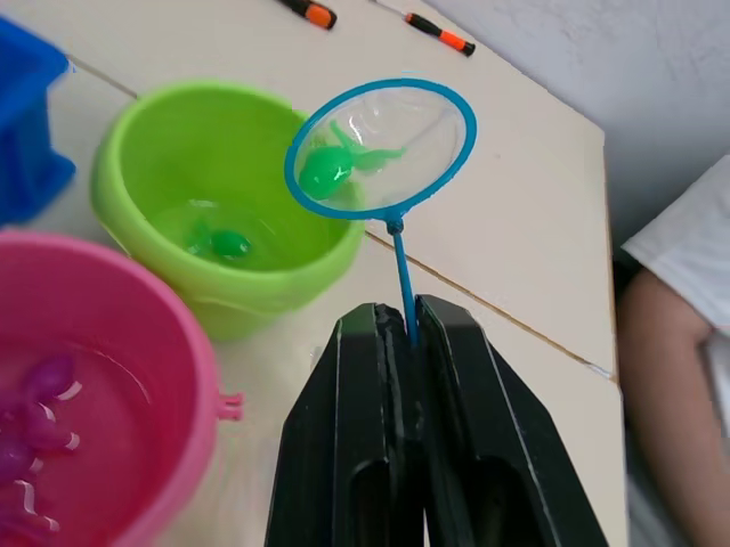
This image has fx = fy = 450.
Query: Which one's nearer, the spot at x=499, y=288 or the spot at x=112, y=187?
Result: spot at x=112, y=187
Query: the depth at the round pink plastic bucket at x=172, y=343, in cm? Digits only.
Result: 16
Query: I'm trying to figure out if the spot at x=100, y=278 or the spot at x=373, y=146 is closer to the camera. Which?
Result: spot at x=100, y=278
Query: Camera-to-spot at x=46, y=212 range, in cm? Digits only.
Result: 23
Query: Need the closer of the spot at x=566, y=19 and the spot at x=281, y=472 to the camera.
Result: spot at x=281, y=472
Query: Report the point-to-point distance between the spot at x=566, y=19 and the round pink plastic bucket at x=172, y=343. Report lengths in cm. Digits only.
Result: 58
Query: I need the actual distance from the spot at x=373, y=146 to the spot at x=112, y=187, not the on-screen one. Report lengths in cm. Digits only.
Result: 10
